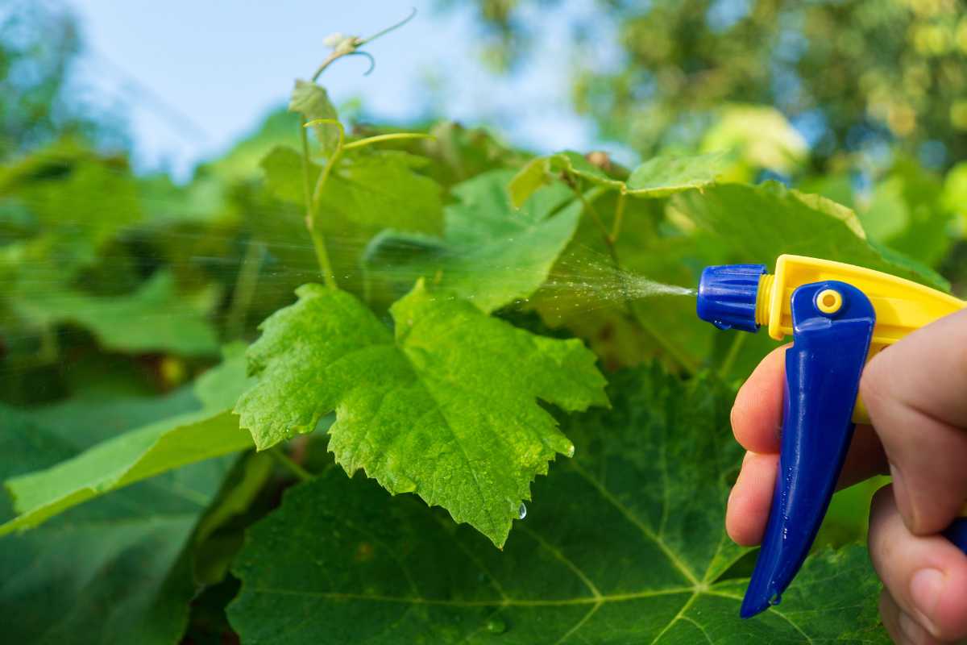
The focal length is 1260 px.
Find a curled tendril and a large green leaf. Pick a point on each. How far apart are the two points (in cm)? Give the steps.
Curled tendril: at (358, 44), depth ≈ 30.8 cm
Large green leaf: at (421, 397), depth ≈ 28.8 cm
Gap across the image ≈ 8.7 cm
Depth gap = 30.8 - 28.8 = 2.0 cm
Straight-line distance = √(gap across the image² + depth gap²) = √(8.7² + 2.0²) = 8.9 cm
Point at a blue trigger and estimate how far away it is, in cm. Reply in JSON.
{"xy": [812, 428], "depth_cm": 23.2}
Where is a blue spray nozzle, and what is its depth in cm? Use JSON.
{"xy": [730, 295], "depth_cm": 24.7}
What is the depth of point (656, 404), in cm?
33.8
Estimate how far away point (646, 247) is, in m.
0.392
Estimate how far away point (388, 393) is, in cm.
28.7
